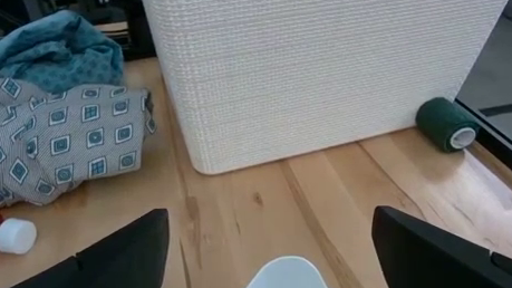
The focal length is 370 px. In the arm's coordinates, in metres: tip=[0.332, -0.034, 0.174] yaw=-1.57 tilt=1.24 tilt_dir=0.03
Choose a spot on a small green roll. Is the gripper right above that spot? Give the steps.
Small green roll: at (446, 124)
Where the gripper would land: below the picture
Offset right in the picture ≈ 0.202 m
Offset up in the picture ≈ 0.271 m
Picture right, in the arm's axes = (cos(yaw), sin(yaw)) = (cos(-1.57), sin(-1.57)) = (0.001, -1.000)
Picture up, in the arm's axes = (-sin(yaw), cos(yaw)) = (1.000, 0.001)
Move = offset right · picture right + offset up · picture up = 0.202 · (0.001, -1.000) + 0.271 · (1.000, 0.001) = (0.271, -0.202) m
Target = tip + move = (0.332, -0.034) + (0.271, -0.202) = (0.603, -0.236) m
Length of the move = √(0.271² + (-0.202)²) = 0.338 m
Lined up (within 0.02 m)? 0.338 ≥ 0.02, so no
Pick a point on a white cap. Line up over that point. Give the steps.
White cap: at (16, 236)
Where the gripper would land: below the picture
Offset right in the picture ≈ -0.224 m
Offset up in the picture ≈ 0.133 m
Picture right, in the arm's axes = (cos(yaw), sin(yaw)) = (cos(-1.57), sin(-1.57)) = (0.001, -1.000)
Picture up, in the arm's axes = (-sin(yaw), cos(yaw)) = (1.000, 0.001)
Move = offset right · picture right + offset up · picture up = -0.224 · (0.001, -1.000) + 0.133 · (1.000, 0.001) = (0.133, 0.224) m
Target = tip + move = (0.332, -0.034) + (0.133, 0.224) = (0.465, 0.190) m
Length of the move = √(0.133² + 0.224²) = 0.261 m
Already lined up (within 0.02 m)? 0.261 ≥ 0.02, so no
